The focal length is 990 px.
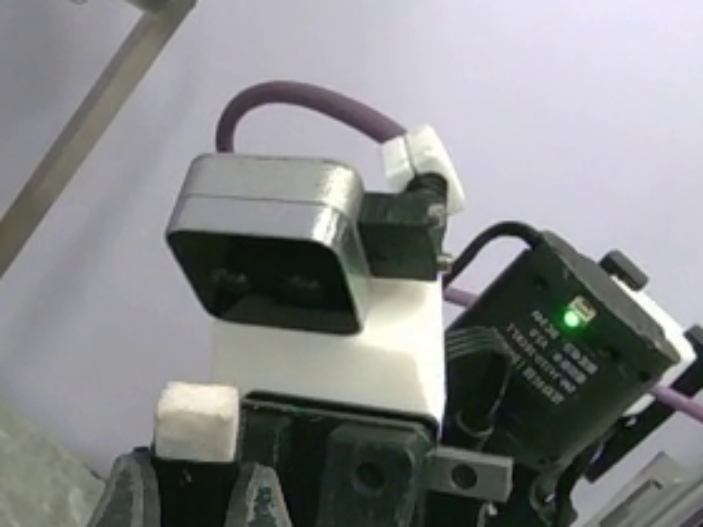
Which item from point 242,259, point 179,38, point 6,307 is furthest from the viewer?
point 6,307

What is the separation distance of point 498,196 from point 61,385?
391 millimetres

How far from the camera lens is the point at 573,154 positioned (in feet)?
2.52

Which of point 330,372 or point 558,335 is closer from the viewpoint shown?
point 330,372

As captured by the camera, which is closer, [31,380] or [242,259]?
[242,259]

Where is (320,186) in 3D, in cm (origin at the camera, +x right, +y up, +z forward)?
(-0.7, 1.6, 21.5)

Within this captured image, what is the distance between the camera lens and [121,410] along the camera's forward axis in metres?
0.82

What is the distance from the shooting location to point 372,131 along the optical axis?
274 mm

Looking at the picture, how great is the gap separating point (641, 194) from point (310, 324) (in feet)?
1.93

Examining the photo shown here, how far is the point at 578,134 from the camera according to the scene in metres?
0.77

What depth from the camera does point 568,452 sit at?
294 mm

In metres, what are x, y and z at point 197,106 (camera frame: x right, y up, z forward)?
(-0.119, 0.119, 0.760)

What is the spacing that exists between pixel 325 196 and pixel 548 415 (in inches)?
4.43

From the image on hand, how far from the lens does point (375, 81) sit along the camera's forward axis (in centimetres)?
75.5

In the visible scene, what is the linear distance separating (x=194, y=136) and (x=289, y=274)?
56.2 cm

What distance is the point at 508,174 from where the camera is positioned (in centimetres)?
77.2

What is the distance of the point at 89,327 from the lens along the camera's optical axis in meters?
0.80

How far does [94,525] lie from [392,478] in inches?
4.43

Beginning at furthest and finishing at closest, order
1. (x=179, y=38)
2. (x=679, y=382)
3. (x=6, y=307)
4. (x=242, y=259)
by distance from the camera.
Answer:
(x=6, y=307) > (x=179, y=38) > (x=679, y=382) > (x=242, y=259)

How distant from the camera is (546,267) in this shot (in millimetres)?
291

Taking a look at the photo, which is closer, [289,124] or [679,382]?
[679,382]

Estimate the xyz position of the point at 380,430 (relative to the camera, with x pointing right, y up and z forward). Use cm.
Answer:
(0.6, -3.7, 21.9)

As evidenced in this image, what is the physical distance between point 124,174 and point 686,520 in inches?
20.63
